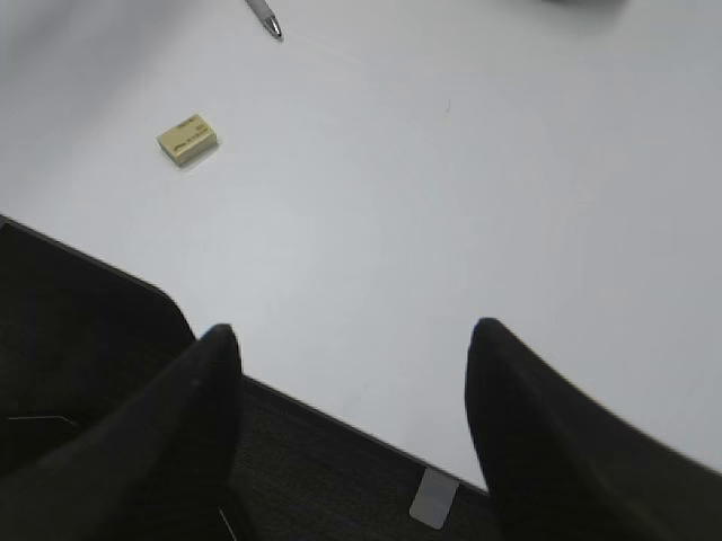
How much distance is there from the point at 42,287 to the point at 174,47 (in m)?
0.772

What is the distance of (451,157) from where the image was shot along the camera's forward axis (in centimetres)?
38.8

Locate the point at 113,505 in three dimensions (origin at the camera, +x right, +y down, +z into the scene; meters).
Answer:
(-0.027, 0.028, 0.060)

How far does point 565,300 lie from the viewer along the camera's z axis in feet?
1.145

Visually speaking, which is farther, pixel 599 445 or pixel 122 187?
pixel 122 187

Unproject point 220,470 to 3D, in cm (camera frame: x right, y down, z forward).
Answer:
(-2.7, 4.1, 10.4)

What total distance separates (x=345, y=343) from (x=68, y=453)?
0.258 m

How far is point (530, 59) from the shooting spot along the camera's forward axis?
16.96 inches

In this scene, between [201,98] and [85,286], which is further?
[85,286]

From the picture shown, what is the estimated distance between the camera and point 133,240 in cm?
34.4

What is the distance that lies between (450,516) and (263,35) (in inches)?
31.02

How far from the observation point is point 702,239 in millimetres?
375

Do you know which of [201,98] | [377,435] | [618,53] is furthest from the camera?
[618,53]

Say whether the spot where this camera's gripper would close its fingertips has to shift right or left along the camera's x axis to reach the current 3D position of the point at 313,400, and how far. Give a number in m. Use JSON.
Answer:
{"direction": "left", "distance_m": 0.027}

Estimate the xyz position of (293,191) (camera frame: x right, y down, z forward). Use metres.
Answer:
(-0.046, -0.039, 0.367)

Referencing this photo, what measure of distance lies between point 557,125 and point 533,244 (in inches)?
3.99

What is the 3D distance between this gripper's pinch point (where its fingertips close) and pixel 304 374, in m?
0.205

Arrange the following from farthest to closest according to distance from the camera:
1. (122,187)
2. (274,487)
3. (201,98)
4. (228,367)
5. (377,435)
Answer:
(274,487)
(201,98)
(122,187)
(377,435)
(228,367)

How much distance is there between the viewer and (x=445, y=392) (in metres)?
0.320

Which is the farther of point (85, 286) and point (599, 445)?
point (85, 286)

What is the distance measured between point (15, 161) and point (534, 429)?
383 millimetres

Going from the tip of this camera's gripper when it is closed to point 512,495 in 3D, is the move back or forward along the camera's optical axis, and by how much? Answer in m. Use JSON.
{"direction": "back", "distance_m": 0.026}

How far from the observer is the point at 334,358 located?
12.72 inches

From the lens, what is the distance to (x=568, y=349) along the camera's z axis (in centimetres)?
33.6

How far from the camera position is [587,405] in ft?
0.279

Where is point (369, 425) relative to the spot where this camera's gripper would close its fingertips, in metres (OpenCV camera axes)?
(0.005, 0.073, 0.188)

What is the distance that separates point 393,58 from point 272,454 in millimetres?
718
